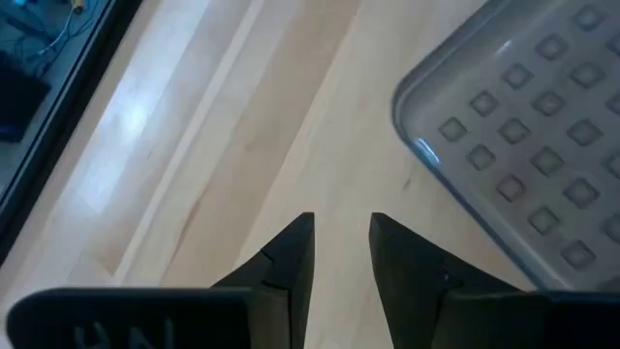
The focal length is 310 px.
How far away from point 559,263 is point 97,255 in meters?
0.29

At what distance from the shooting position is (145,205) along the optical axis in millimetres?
235

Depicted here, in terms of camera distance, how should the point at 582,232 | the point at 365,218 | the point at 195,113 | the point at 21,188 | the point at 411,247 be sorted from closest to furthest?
the point at 411,247 < the point at 582,232 < the point at 365,218 < the point at 195,113 < the point at 21,188

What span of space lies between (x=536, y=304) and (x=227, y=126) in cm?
21.2

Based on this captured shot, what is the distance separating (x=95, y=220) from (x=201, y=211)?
113 millimetres

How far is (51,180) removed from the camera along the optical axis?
29.6 centimetres

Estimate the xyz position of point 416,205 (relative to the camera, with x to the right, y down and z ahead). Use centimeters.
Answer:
(5.2, 1.4, 15.7)

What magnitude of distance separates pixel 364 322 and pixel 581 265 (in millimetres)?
94

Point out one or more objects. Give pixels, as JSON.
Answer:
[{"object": "lid", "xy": [523, 145]}]

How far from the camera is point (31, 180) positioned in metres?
0.30

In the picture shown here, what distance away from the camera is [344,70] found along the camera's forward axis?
195 mm

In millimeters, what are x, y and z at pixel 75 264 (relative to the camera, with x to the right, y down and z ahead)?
(-192, 70, 250)

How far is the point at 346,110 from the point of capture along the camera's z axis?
0.614ft

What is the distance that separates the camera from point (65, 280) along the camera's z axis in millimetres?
250

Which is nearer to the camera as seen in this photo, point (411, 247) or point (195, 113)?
point (411, 247)

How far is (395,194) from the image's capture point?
16.3 centimetres

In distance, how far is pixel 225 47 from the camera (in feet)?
0.81

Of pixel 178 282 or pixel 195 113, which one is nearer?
pixel 178 282
